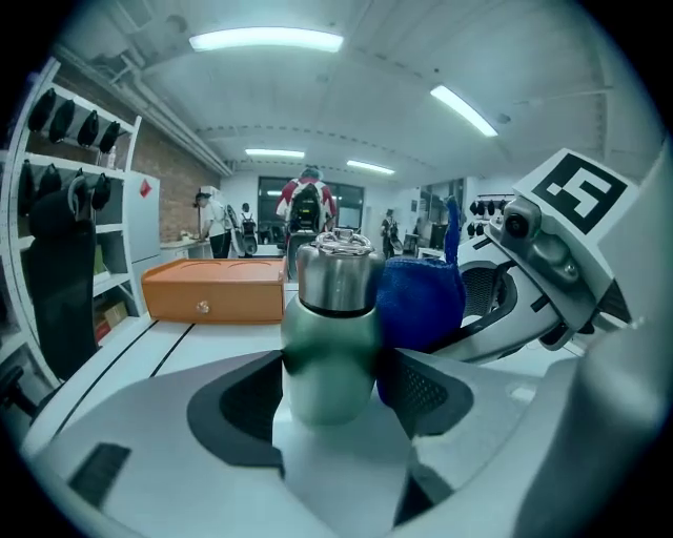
### Estimate, in the real 3D scene, the distance from the cloth at x=421, y=306 to the green drink bottle at x=328, y=357. Use mm. Format: JSON
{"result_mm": 58}

### Estimate, in the real 3D scene, the distance from point x=266, y=307 to point x=376, y=405. Use mm. Format: JSON
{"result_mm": 188}

### Estimate, in the real 3D scene, the distance from point x=306, y=369 to point x=239, y=141. Use mm. Format: JSON
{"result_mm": 4289}

### Estimate, in the real 3D scene, the distance from point x=194, y=310 to point x=225, y=346. Use mm. Format: JSON
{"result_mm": 86}

